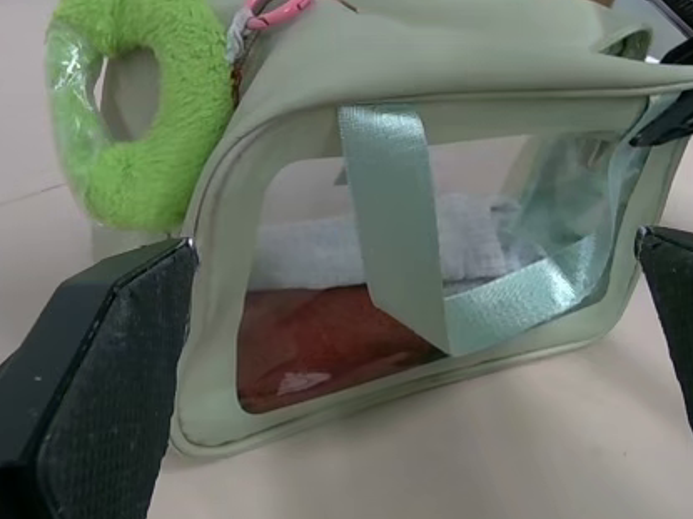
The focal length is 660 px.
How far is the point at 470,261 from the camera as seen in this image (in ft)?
0.924

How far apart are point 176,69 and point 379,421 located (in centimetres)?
15.8

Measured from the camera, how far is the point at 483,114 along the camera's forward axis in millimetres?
209

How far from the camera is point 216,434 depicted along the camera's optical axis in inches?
9.21

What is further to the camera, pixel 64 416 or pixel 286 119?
pixel 286 119

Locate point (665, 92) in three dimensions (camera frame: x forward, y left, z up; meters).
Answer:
(0.247, -0.123, 0.065)

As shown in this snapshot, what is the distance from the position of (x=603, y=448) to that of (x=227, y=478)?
0.527 feet

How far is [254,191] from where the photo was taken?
0.593 ft

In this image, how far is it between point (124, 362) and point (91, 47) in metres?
0.141

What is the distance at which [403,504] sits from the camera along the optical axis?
24.0 cm

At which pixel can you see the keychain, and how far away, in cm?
(146, 97), 19.2 cm

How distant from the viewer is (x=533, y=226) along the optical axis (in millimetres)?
299

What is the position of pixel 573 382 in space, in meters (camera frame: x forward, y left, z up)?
(0.311, -0.107, -0.058)

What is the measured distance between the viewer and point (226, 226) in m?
0.182

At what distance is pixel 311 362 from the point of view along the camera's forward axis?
0.249 m

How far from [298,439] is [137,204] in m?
0.115

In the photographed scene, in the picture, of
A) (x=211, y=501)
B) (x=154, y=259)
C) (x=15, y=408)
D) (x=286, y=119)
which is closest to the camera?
(x=15, y=408)

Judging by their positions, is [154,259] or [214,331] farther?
[214,331]
